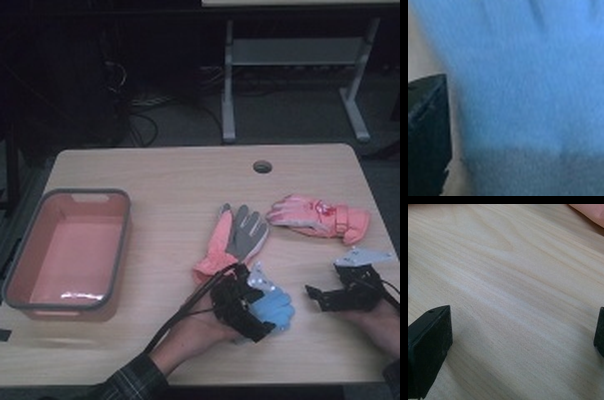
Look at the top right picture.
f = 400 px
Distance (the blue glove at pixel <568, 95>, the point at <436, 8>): 5.0 cm.
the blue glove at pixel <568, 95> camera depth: 10.5 cm.
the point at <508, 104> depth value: 10.4 cm.
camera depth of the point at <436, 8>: 12.4 cm.
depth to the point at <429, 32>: 12.5 cm.
